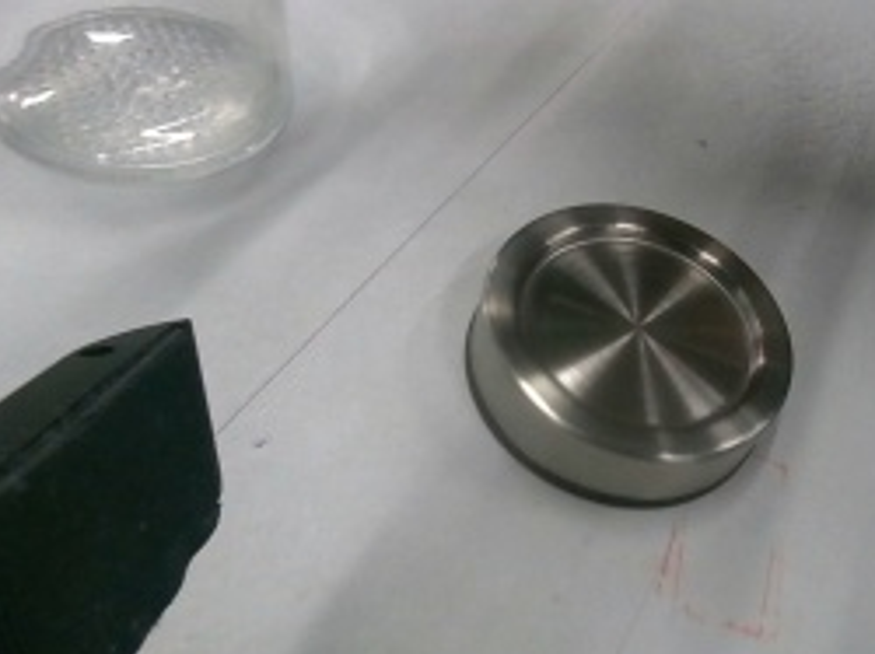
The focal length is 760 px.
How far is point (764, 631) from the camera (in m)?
0.15
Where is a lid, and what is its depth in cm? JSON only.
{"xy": [628, 351], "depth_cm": 16.3}
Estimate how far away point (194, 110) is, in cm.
19.9
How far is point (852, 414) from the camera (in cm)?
19.1
